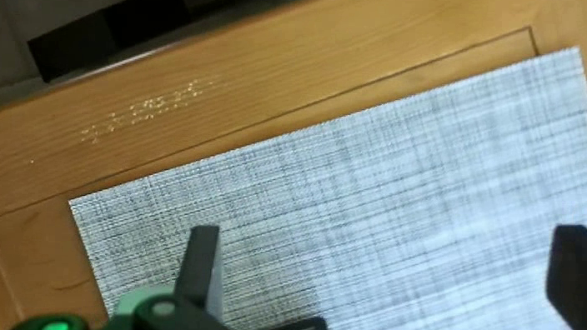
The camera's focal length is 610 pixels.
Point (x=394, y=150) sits 51.6cm from the camera.
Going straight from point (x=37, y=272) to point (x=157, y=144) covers 14.7cm.
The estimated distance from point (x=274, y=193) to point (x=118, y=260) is 14.2cm.
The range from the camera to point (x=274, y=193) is 51.1cm.
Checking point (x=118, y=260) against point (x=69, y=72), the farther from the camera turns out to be point (x=69, y=72).
